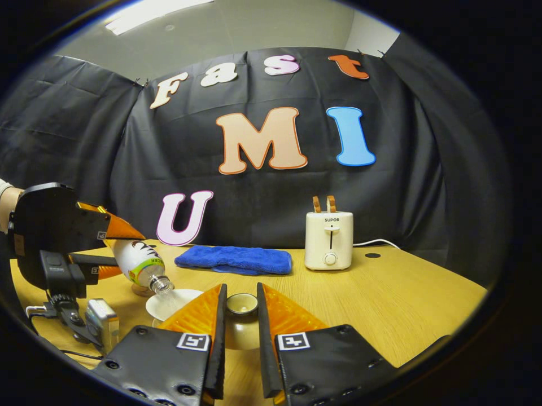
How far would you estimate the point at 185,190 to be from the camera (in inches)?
33.45

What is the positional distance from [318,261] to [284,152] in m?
0.523

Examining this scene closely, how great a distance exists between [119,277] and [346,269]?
0.608 metres

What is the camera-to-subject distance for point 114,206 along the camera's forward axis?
3.001 feet

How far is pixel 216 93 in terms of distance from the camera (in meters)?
0.812

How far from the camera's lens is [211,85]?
0.823m

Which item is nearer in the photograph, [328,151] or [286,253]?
[286,253]

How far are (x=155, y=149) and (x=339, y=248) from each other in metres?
1.108

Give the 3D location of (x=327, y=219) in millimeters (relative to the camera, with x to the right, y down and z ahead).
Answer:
(142, 45, 439)

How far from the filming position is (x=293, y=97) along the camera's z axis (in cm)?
73.9

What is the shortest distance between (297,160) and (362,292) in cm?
60.6

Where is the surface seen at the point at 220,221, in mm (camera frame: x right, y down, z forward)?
(-234, 97, 814)

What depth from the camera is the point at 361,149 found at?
663 millimetres

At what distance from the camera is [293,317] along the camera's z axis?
90mm

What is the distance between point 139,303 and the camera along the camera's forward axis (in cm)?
21.4

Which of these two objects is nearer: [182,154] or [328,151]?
[328,151]

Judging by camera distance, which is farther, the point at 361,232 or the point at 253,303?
the point at 361,232

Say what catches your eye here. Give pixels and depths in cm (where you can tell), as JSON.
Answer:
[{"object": "lid", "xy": [241, 304], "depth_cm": 11.8}, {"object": "cup", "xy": [170, 303]}]
